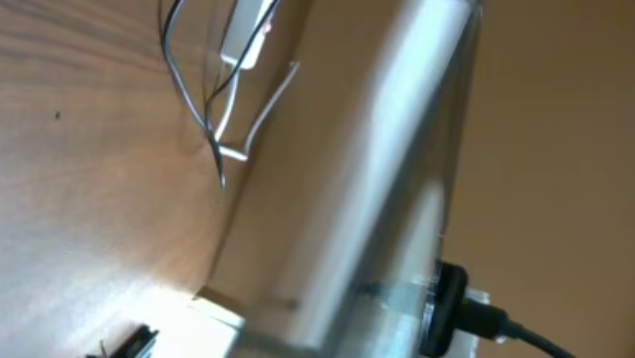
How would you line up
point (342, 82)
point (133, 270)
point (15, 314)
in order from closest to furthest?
point (15, 314)
point (133, 270)
point (342, 82)

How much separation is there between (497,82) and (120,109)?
69.2 centimetres

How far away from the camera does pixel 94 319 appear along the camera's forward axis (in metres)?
0.468

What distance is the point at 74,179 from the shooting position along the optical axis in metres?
0.347

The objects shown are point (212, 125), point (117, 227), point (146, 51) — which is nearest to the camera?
point (146, 51)

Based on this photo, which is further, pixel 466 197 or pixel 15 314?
pixel 466 197

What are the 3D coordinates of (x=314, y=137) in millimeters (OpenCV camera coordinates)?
(-4, -69, 903)

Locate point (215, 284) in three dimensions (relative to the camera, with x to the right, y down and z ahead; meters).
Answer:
(-0.176, 0.185, 0.926)

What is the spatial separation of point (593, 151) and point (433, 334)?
788mm

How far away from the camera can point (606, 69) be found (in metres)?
0.870

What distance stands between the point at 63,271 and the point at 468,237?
715 millimetres

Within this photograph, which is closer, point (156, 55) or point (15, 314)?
point (15, 314)

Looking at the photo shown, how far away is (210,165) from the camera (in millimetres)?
658

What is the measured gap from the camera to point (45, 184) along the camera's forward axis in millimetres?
315

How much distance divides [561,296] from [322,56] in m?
0.597

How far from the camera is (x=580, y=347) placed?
0.930 metres

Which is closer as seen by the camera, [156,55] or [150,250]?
[156,55]

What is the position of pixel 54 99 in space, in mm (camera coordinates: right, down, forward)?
(-142, -43, 296)

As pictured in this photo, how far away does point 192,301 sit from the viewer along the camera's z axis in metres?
0.857

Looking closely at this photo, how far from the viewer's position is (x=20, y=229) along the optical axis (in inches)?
12.08

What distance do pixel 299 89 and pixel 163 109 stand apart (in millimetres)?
473

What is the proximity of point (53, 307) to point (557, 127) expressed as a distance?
0.806 metres

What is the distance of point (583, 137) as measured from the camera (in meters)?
0.891
